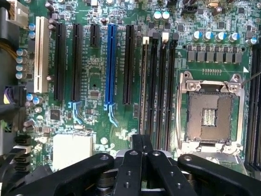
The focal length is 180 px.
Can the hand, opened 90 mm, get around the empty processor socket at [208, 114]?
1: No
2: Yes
2
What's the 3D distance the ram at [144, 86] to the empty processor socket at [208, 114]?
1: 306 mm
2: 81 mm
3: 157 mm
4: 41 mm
2
